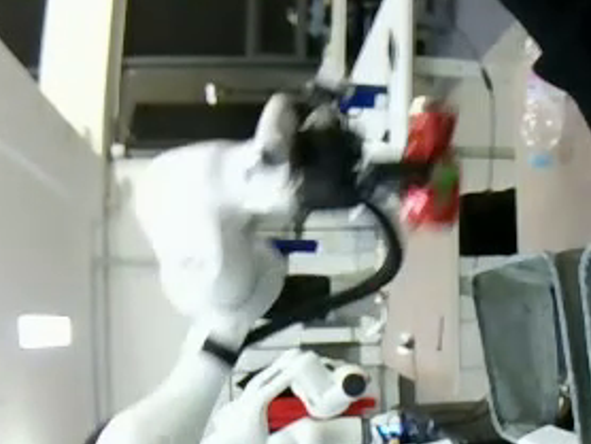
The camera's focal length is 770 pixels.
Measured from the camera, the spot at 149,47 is 605 centimeters away.
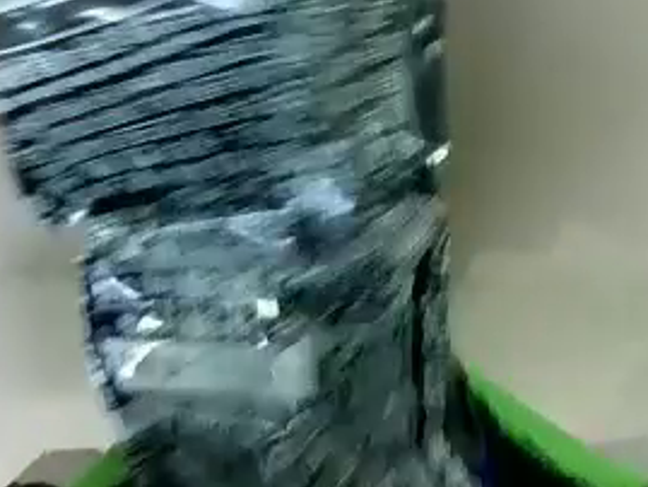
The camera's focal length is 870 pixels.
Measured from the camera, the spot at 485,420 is 13 centimeters away.
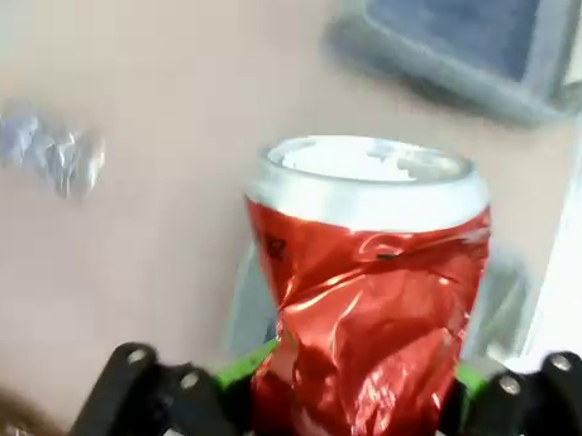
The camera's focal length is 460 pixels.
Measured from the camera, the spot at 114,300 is 39 centimeters away.
